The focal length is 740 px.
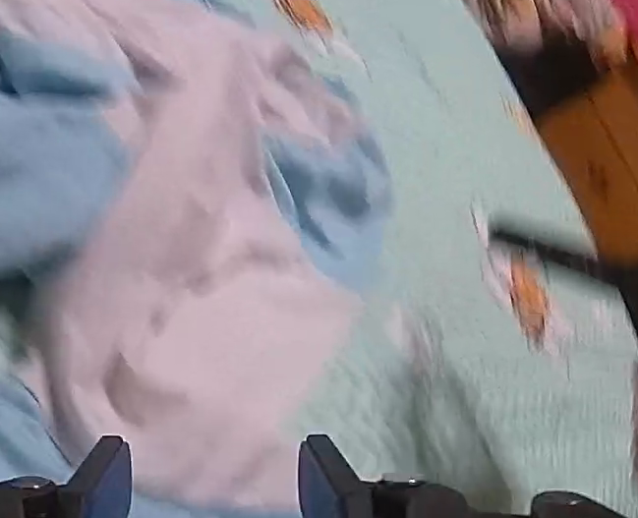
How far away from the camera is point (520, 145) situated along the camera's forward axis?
0.919 m

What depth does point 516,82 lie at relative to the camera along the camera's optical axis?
5.278 ft

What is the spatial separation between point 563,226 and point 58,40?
741mm

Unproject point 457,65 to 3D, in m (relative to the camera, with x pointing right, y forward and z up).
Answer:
(0.180, 0.900, 0.244)

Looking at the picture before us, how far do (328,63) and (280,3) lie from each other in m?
0.064

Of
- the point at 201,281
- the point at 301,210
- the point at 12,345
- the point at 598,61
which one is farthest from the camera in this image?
the point at 598,61

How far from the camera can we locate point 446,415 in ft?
1.414

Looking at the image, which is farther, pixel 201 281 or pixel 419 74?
pixel 419 74

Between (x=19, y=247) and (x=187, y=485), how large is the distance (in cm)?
10.0

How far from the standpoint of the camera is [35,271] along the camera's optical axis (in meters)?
0.245

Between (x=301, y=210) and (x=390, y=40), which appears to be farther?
(x=390, y=40)

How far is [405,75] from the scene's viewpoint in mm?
719

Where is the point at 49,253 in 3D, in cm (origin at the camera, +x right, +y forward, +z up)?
(-9.0, 23.5, 0.2)

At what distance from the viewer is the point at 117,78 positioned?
0.285m

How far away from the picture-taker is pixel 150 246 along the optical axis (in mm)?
272

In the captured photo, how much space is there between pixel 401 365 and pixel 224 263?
14.0 cm

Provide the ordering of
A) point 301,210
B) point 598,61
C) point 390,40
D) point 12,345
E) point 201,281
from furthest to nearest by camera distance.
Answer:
point 598,61
point 390,40
point 301,210
point 201,281
point 12,345

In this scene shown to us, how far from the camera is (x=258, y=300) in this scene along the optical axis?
344mm

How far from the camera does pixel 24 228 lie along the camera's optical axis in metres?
0.222

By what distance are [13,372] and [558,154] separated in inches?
61.58

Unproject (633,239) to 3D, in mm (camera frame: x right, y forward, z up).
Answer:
(683, 1486, 44)

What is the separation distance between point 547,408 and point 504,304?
0.308 ft
